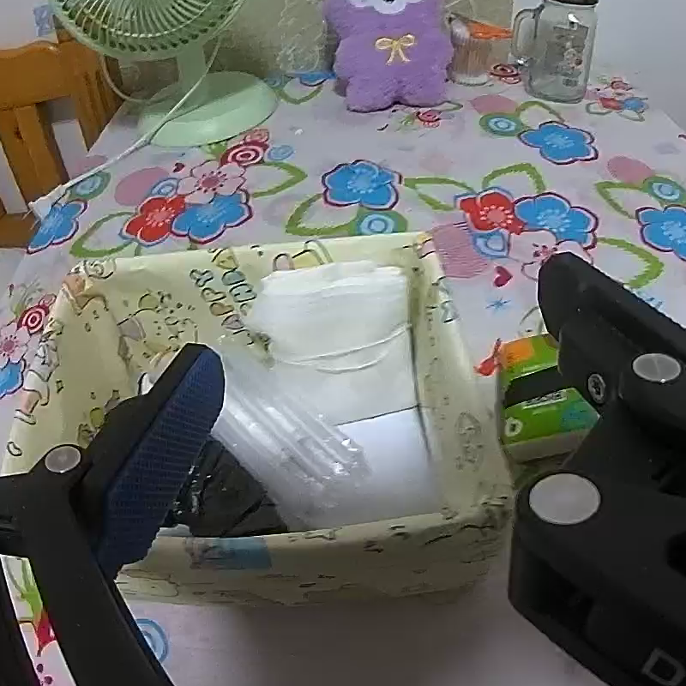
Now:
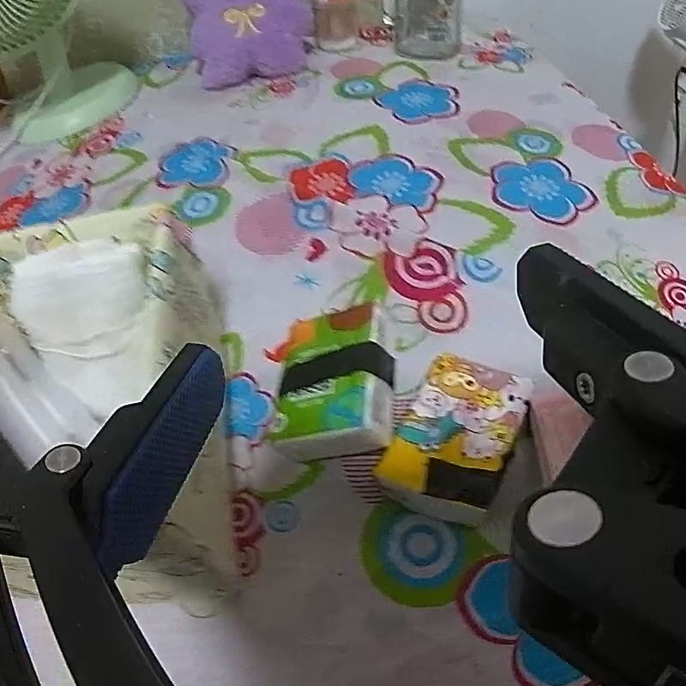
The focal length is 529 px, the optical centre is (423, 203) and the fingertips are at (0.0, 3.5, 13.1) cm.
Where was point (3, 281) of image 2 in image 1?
[231, 294]
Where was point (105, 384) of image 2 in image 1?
[346, 396]
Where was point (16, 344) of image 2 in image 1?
[238, 355]
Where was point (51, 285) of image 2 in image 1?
[313, 303]
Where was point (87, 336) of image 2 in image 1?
[341, 352]
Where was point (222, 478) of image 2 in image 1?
[487, 482]
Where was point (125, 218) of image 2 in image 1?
[384, 242]
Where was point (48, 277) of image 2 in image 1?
[312, 295]
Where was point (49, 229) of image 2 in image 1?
[301, 247]
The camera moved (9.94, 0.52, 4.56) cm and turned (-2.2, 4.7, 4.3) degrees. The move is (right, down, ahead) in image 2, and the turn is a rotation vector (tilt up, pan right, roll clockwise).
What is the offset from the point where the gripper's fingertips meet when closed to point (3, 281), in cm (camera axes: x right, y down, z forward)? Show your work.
Match in image 1: (231, 294)
Lens distortion: too large to triangulate
Depth by eye ≈ 20.6 cm
Right of the camera ≈ -21.7 cm
Down from the camera ≈ 4.0 cm
From the fingertips = (right, down, depth) - fingertips = (-21.7, 4.0, 20.6) - (0.0, 3.5, 13.1) = (-21.7, 0.5, 7.5) cm
Between the fingers? no
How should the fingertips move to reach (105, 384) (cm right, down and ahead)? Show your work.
Match in image 1: (346, 396)
Lens distortion: too large to triangulate
Depth by eye ≈ 21.0 cm
Right of the camera ≈ -15.3 cm
Down from the camera ≈ 8.7 cm
From the fingertips = (right, down, depth) - fingertips = (-15.3, 8.7, 21.0) - (0.0, 3.5, 13.1) = (-15.3, 5.2, 7.9) cm
Between the fingers? no
